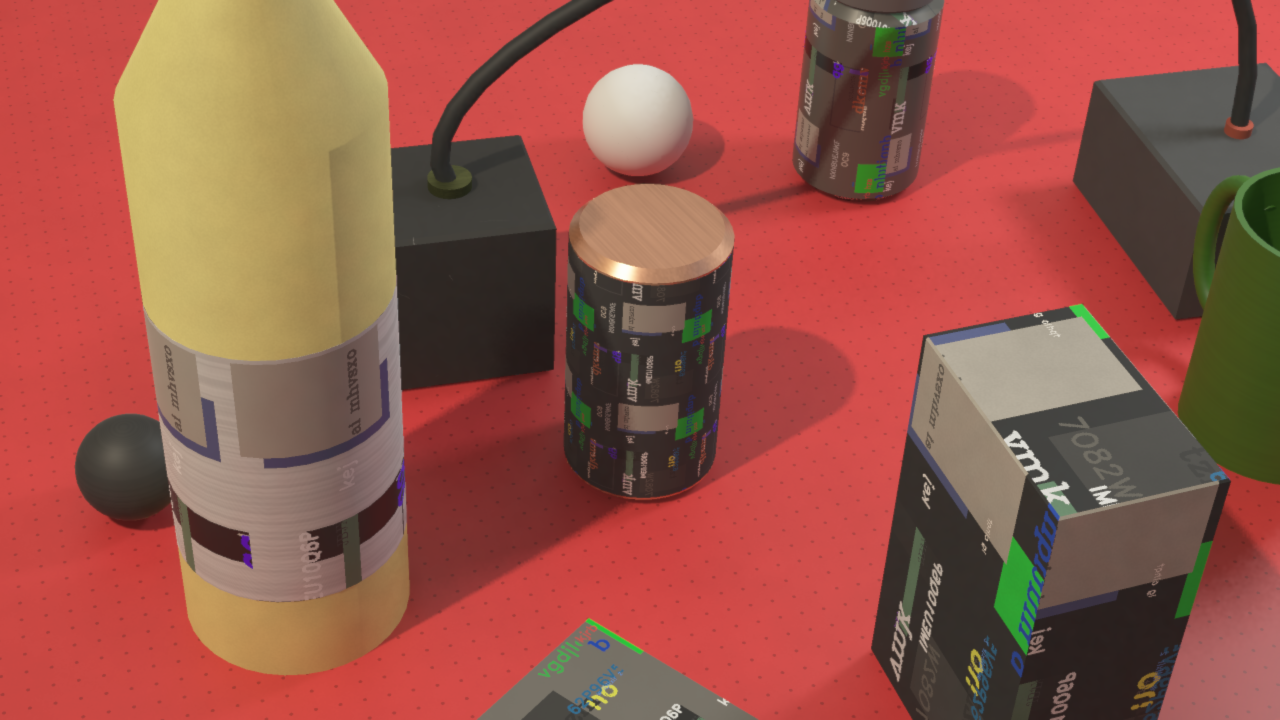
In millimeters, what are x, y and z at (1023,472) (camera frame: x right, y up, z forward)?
(122, -36, 637)

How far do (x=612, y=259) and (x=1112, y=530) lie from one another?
23.5 centimetres

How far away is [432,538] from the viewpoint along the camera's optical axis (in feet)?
2.715

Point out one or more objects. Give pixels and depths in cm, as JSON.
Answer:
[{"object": "ball", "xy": [124, 467], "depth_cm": 80.0}, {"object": "can", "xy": [645, 339], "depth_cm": 79.1}]

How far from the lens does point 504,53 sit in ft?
2.793

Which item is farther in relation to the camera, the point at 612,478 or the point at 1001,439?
the point at 612,478

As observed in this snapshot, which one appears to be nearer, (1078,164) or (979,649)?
(979,649)

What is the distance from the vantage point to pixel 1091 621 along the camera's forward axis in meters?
0.659

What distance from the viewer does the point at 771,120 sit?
1.088 m

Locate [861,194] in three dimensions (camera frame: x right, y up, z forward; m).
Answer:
(0.113, 0.084, 1.021)

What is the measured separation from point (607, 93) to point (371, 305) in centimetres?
35.4

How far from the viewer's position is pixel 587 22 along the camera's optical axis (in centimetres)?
116.2

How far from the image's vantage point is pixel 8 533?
0.820 metres

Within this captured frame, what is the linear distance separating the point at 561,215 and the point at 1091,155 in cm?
27.2

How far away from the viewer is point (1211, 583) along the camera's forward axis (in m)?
0.826

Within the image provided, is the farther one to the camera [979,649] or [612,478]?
[612,478]

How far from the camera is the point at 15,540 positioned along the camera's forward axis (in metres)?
0.817

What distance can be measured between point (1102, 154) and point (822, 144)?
0.142m
